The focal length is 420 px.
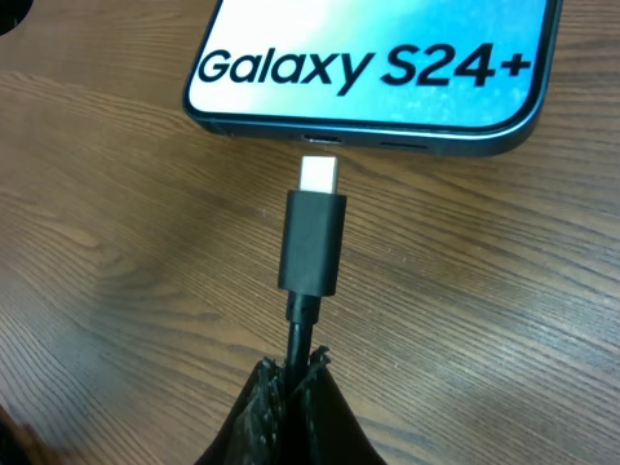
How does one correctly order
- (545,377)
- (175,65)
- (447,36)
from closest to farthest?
(447,36) < (545,377) < (175,65)

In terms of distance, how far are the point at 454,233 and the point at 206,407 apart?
22.6 cm

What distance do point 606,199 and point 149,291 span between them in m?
0.361

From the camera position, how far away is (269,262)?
1.111 ft

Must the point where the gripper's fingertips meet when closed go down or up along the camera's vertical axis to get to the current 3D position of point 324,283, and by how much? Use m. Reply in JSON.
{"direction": "up", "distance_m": 0.024}

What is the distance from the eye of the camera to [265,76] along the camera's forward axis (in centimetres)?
9.0

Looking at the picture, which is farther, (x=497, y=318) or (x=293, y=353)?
(x=497, y=318)

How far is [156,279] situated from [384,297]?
0.216 metres

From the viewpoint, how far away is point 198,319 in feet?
1.154

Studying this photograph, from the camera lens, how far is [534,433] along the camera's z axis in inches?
9.08

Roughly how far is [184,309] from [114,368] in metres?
0.090

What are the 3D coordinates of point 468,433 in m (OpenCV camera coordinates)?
(0.092, 0.117, 0.244)

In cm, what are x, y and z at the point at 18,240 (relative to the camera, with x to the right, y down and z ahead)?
(-36.1, 1.0, 50.8)

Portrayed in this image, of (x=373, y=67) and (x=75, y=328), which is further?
(x=75, y=328)

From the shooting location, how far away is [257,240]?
0.351 metres

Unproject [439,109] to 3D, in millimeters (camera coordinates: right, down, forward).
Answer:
(23, -21, 73)

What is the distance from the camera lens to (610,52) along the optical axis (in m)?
0.277

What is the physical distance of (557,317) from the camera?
0.243 meters

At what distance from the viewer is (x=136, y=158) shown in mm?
456

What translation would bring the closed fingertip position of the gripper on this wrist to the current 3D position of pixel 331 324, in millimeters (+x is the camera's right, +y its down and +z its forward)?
(17, 31, 205)

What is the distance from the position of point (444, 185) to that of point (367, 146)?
230 millimetres

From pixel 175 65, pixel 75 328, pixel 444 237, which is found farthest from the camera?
pixel 175 65

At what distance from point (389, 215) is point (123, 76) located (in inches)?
15.98

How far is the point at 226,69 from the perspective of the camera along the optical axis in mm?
95

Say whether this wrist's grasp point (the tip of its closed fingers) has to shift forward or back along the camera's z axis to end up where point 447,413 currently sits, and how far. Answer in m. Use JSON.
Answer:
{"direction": "forward", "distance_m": 0.157}

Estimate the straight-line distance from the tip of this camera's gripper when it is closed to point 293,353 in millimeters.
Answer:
11

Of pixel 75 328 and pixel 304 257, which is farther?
pixel 75 328
